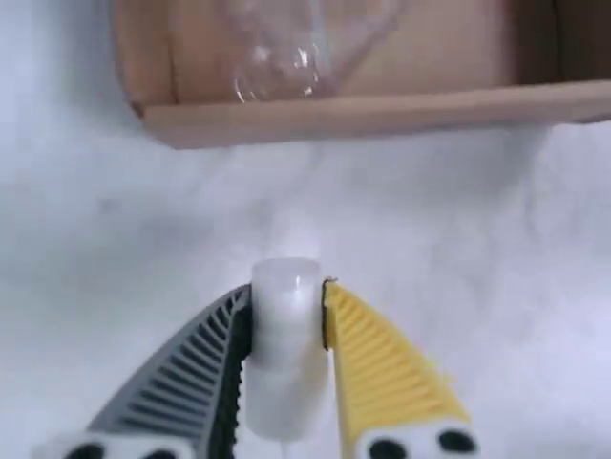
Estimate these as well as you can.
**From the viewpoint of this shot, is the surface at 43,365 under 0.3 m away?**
yes

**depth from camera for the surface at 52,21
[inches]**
Close to 6.8 in.

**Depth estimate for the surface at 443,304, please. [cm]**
The depth is 18.1 cm.

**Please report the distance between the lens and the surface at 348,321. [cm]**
Around 11.5 cm.

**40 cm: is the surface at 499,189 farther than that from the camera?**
no

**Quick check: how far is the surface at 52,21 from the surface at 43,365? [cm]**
They're about 13.9 cm apart.

